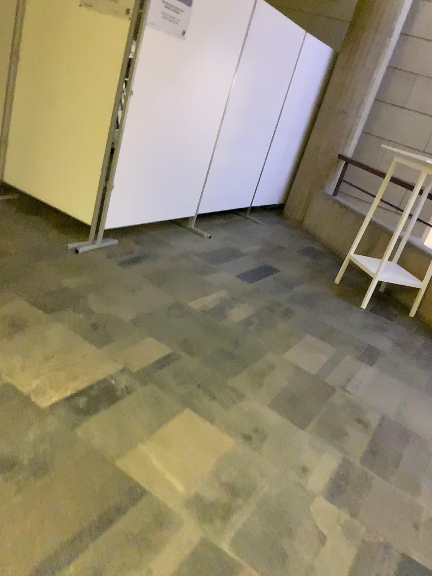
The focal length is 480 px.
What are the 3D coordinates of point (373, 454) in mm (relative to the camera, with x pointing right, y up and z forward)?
(695, -759, 2098)

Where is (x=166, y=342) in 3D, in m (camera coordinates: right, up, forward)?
(-0.25, -0.31, 2.47)

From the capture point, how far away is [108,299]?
8.87 ft

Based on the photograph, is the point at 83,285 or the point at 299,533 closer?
the point at 299,533

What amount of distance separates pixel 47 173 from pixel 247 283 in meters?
1.66

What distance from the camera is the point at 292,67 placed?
4.79 m

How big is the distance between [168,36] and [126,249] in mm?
1444

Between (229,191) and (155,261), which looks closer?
(155,261)

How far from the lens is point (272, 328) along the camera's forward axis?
2.98m

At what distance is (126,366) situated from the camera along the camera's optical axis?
2170mm

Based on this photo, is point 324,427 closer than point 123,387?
No

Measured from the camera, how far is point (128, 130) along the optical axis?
308cm

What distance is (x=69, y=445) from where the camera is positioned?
165 centimetres

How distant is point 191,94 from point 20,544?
10.1 ft

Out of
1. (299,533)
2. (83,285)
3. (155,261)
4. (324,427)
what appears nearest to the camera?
(299,533)

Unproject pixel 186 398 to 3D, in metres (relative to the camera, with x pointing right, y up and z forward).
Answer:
(-0.12, -0.51, 2.09)

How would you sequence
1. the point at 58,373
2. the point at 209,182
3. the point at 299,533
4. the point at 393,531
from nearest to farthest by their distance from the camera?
the point at 299,533, the point at 393,531, the point at 58,373, the point at 209,182

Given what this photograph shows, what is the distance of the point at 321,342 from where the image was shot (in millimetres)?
3006

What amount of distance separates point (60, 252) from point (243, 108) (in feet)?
7.24

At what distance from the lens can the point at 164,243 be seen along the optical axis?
383 centimetres

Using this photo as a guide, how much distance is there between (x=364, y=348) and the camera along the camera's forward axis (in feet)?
10.2

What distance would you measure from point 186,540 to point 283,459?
584mm

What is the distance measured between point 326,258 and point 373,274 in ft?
3.21
